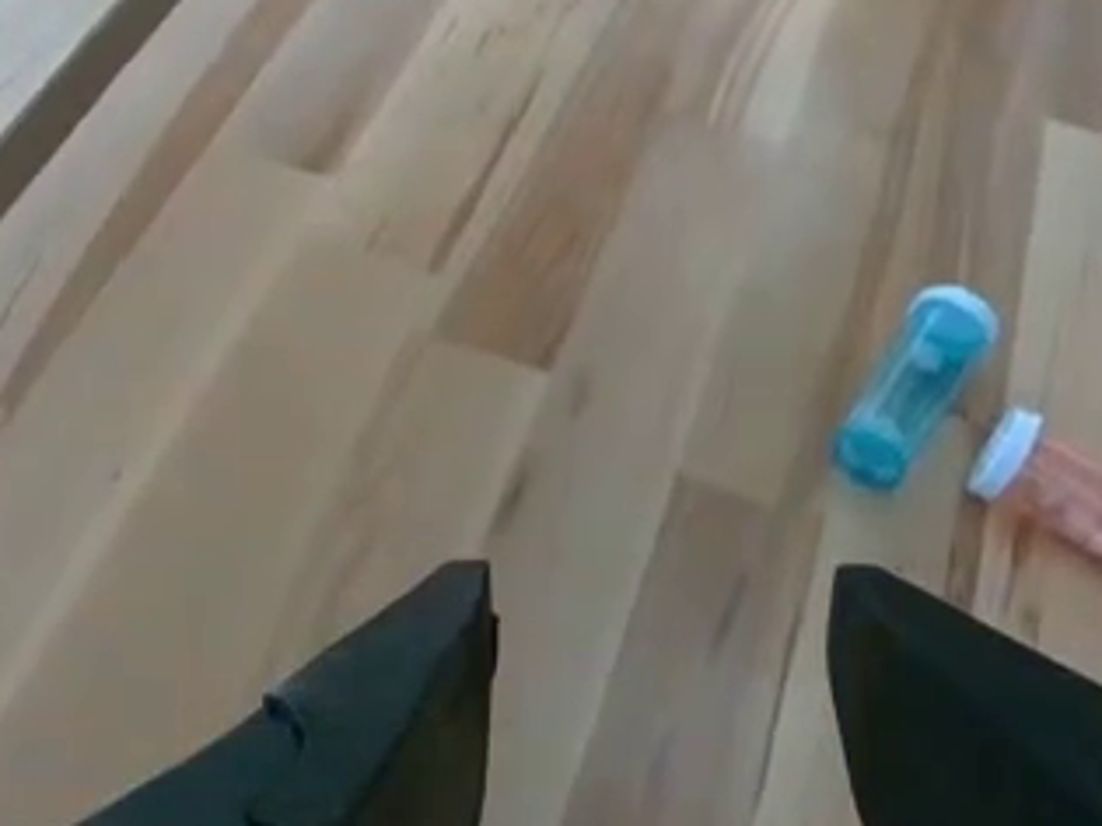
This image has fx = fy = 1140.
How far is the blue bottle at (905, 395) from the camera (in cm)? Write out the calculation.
True span ≈ 6.6 cm
Opposite edges: (852, 479), (971, 293)
Span in pixels = √((971 − 852)² + (479 − 293)²) = 221 px
Depth = focal length × true span / span in pixels = 1140 × 6.6 / 221 = 34.0 cm
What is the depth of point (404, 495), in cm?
31.3
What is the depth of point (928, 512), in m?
0.324
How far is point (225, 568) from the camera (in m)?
0.298
